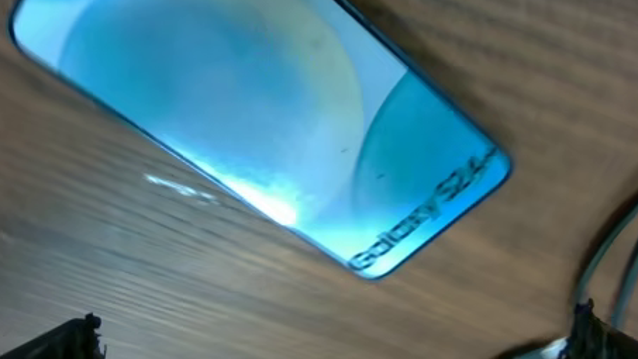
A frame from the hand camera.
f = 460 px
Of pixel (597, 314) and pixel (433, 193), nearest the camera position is pixel (433, 193).
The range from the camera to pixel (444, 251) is 19.1 cm.
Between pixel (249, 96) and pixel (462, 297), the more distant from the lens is pixel (462, 297).
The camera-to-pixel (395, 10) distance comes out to 14.1 cm.
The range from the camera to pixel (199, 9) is 13.1 cm.
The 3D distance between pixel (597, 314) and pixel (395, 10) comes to 17.2 cm.
